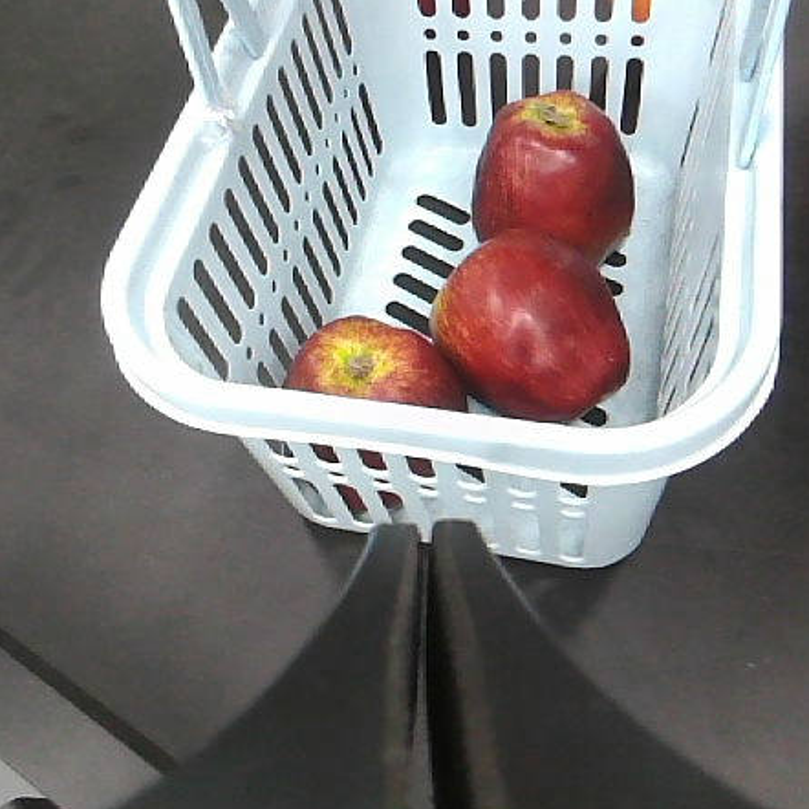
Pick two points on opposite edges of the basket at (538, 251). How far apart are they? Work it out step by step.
Physical size ≈ 20.1 cm
Edge pixels: (121, 230), (781, 264)
Apparent size = √((781 − 121)² + (264 − 230)²) = 661 px
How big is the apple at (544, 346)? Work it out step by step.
Physical size ≈ 7.7 cm
Edge pixels: (478, 249), (587, 409)
Apparent size = √((587 − 478)² + (409 − 249)²) = 194 px
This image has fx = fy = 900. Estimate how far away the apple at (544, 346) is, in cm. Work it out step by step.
Distance = focal length × physical size ÷ apparent size = 900 × 7.7 ÷ 194 = 35.7 cm
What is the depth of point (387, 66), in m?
0.448
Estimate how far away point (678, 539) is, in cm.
37.0
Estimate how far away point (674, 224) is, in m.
0.447
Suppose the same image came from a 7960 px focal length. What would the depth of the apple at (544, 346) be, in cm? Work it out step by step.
Distance = focal length × physical size ÷ apparent size = 7960 × 7.7 ÷ 194 = 315.9 cm
